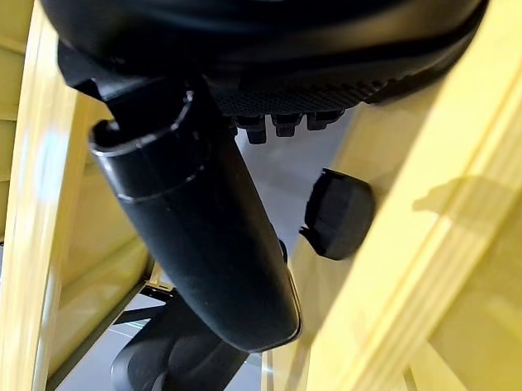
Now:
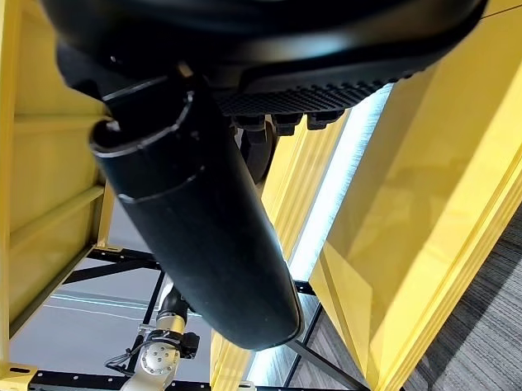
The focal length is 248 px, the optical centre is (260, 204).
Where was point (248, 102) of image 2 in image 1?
on the gripper
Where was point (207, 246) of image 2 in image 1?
on the gripper
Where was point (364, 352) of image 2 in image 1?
out of view
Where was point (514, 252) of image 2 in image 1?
out of view
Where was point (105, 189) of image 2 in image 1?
hidden
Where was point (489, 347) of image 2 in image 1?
out of view
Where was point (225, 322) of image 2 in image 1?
on the gripper
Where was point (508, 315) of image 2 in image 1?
out of view
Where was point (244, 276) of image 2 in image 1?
on the gripper
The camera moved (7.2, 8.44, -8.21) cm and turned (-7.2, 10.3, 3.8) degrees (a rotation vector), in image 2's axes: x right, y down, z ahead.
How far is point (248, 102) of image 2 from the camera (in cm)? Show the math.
In image 1: it moves with the camera, so can't triangulate
Depth by eye ≈ 7.1 cm
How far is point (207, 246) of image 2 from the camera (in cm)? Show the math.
In image 1: it moves with the camera, so can't triangulate
Depth by eye ≈ 6.4 cm
